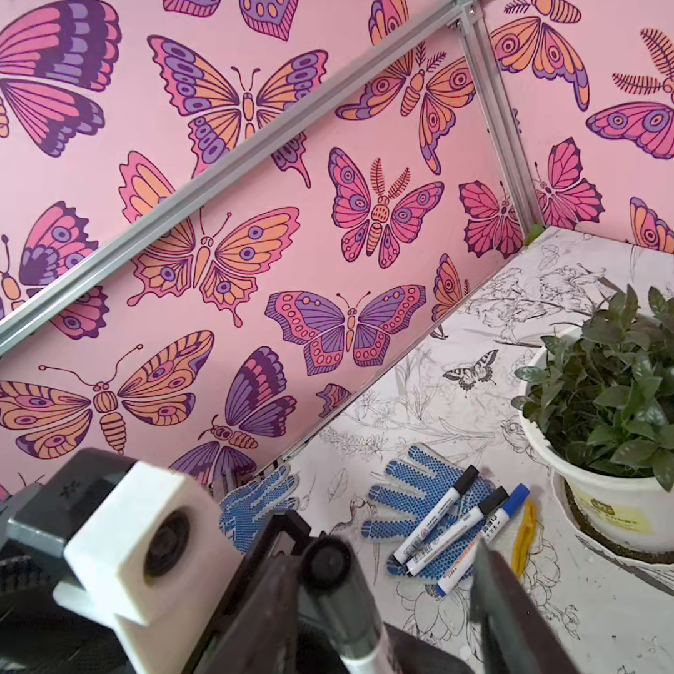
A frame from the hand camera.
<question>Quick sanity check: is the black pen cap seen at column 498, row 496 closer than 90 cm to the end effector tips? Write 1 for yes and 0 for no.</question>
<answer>1</answer>
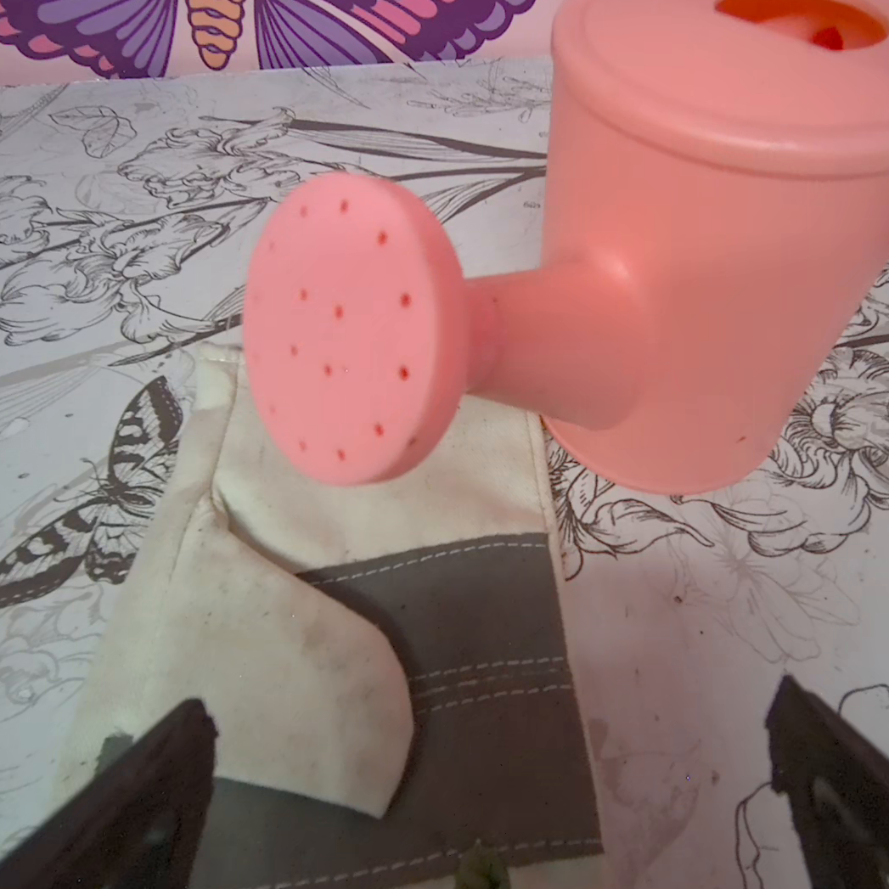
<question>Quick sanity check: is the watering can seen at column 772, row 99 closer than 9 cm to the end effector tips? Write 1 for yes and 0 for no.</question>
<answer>0</answer>
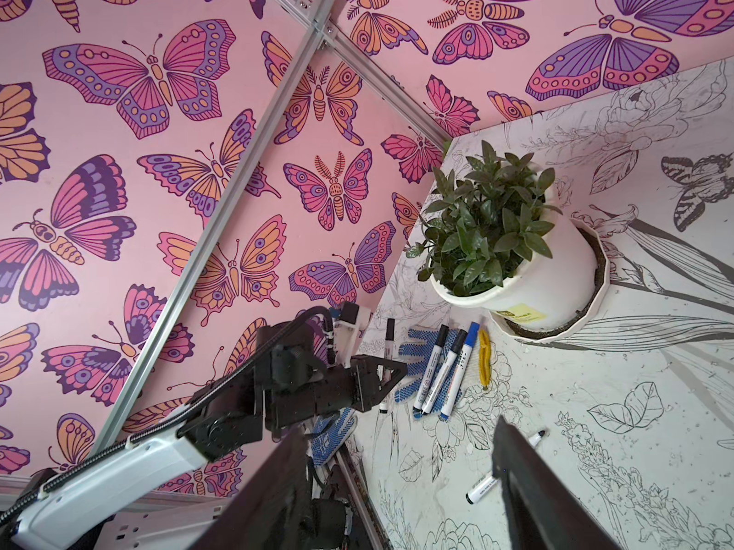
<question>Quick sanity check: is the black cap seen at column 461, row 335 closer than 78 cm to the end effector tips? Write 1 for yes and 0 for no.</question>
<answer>1</answer>
